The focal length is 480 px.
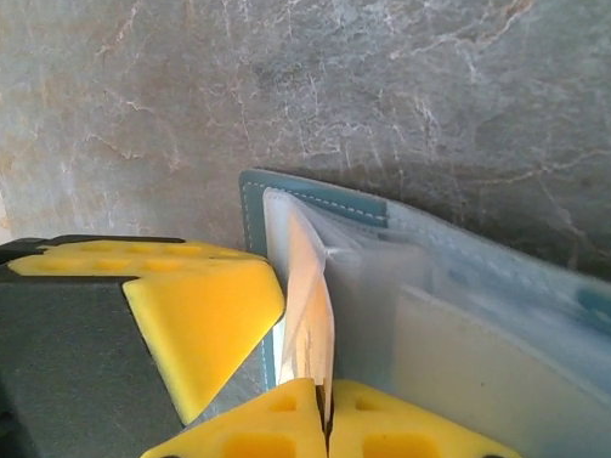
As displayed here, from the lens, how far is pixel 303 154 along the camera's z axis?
0.12 meters

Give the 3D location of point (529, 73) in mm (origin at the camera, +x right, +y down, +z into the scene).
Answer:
(34, -24, 71)

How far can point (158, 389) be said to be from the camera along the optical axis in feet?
0.35

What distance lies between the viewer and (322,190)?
0.368 feet

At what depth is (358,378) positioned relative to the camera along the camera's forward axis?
3.70 inches

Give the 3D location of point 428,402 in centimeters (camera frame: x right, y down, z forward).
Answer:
(2.2, 3.1, 8.3)

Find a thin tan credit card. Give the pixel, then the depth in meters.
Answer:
[306, 301], 0.106 meters

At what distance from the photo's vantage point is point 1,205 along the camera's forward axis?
1.777 feet

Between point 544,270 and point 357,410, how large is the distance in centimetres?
3.7

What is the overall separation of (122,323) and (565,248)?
0.289 feet

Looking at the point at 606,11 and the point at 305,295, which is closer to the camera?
the point at 606,11

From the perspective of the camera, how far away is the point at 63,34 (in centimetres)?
22.6

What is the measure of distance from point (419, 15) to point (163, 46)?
0.10 m

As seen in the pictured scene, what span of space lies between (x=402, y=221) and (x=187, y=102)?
0.09 metres

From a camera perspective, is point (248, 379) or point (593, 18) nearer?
point (593, 18)

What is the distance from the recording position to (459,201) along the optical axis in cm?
8.6

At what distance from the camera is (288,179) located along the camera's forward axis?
0.12 m
